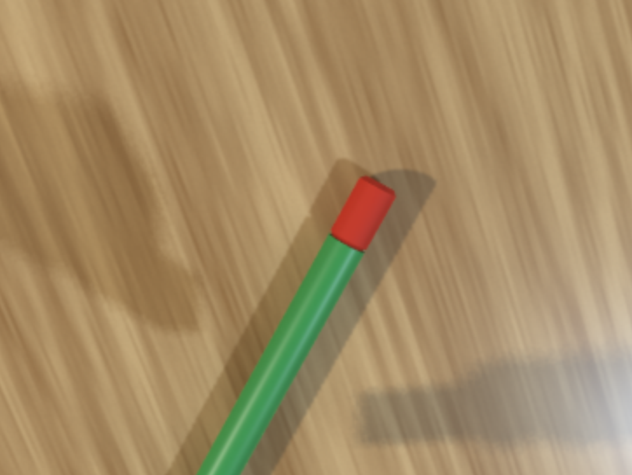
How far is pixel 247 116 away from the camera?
0.622 ft

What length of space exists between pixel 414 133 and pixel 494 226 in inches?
1.09

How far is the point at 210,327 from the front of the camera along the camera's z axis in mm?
197

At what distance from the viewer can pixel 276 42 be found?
0.188 metres

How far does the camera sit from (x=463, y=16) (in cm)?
19.1

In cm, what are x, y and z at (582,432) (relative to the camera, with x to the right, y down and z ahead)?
(6.2, 4.6, 21.1)

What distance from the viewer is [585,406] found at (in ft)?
0.689

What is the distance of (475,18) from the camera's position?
191 millimetres

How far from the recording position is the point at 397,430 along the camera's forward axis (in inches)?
8.12

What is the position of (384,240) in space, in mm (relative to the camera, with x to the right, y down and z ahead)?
(15, 1, 198)

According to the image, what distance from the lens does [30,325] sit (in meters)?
0.193
